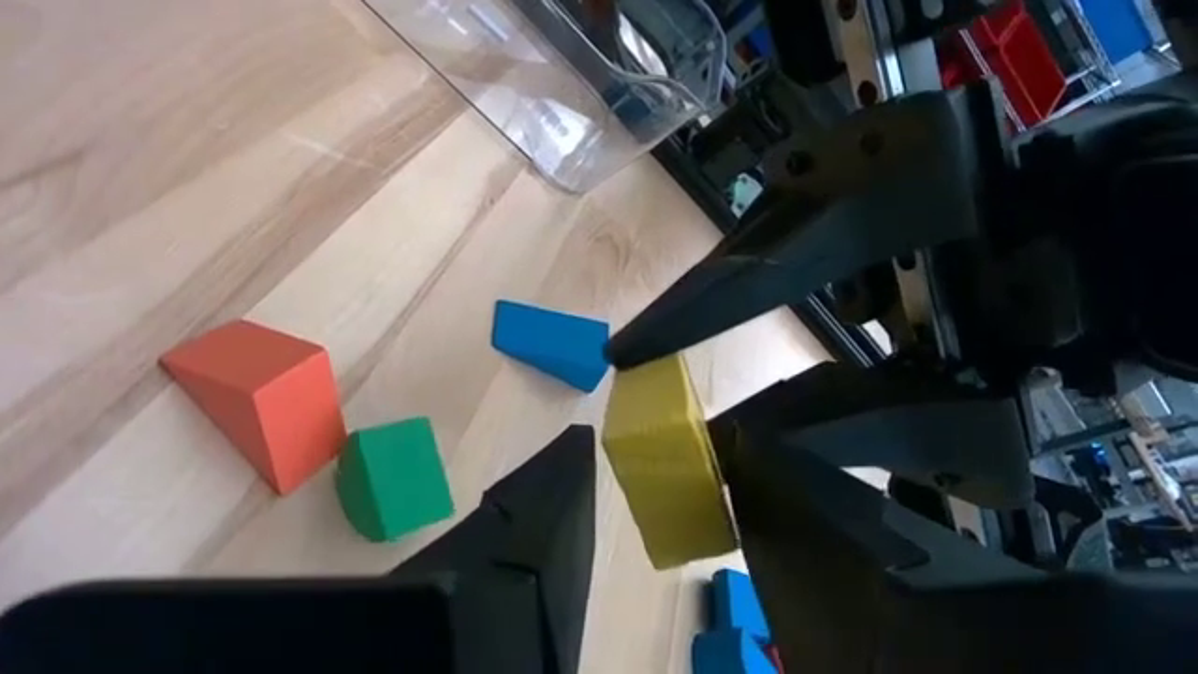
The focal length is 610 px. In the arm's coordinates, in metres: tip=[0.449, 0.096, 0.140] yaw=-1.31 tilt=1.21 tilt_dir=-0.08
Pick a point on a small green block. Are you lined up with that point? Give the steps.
Small green block: at (394, 485)
Spot straight below the gripper: (325, 623)
Offset right in the image ≈ 0.002 m
Offset up in the image ≈ 0.041 m
Image right, in the arm's axes = (cos(yaw), sin(yaw)) = (cos(-1.31), sin(-1.31)) = (0.258, -0.966)
Image up, in the arm's axes = (-sin(yaw), cos(yaw)) = (0.966, 0.258)
Move = offset right * image right + offset up * image up = 0.002 * (0.258, -0.966) + 0.041 * (0.966, 0.258) = (0.040, 0.009) m
New position = tip + move = (0.449, 0.096) + (0.040, 0.009) = (0.489, 0.105) m
Distance to move = sqrt(0.040^2 + 0.009^2) = 0.041 m
Lined up (within 0.02 m)? 0.041 >= 0.02, so no
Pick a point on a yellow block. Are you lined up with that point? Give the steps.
Yellow block: at (656, 427)
Spot straight below the gripper: (325, 623)
Offset right in the image ≈ -0.011 m, after correcting for the viewing angle (in raw pixels, the point is right of the landing spot)
Offset up in the image ≈ -0.004 m
Image right, in the arm's axes = (cos(yaw), sin(yaw)) = (cos(-1.31), sin(-1.31)) = (0.258, -0.966)
Image up, in the arm's axes = (-sin(yaw), cos(yaw)) = (0.966, 0.258)
Move = offset right * image right + offset up * image up = -0.011 * (0.258, -0.966) + (-0.004) * (0.966, 0.258) = (-0.007, 0.010) m
New position = tip + move = (0.449, 0.096) + (-0.007, 0.010) = (0.442, 0.106) m
Distance to move = sqrt((-0.007)^2 + 0.010^2) = 0.012 m
Lined up (within 0.02 m)? 0.012 < 0.02, so yes
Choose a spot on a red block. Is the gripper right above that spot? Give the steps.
Red block: at (251, 373)
Spot straight below the gripper: (325, 623)
Offset right in the image ≈ -0.054 m
Offset up in the image ≈ 0.059 m
Image right, in the arm's axes = (cos(yaw), sin(yaw)) = (cos(-1.31), sin(-1.31)) = (0.258, -0.966)
Image up, in the arm's axes = (-sin(yaw), cos(yaw)) = (0.966, 0.258)
Move = offset right * image right + offset up * image up = -0.054 * (0.258, -0.966) + 0.059 * (0.966, 0.258) = (0.043, 0.067) m
New position = tip + move = (0.449, 0.096) + (0.043, 0.067) = (0.492, 0.163) m
Distance to move = sqrt(0.043^2 + 0.067^2) = 0.080 m
Lined up (within 0.02 m)? 0.080 >= 0.02, so no
